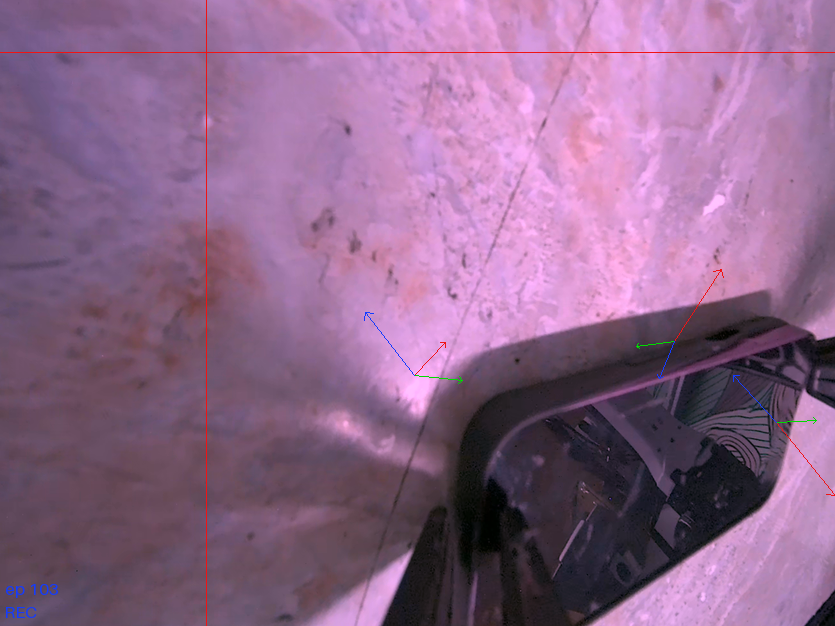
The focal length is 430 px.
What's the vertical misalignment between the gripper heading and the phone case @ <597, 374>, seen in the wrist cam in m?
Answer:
up: 0.018
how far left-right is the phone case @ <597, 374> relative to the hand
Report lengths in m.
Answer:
right: 0.034
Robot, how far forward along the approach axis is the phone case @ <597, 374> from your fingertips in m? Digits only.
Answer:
0.028
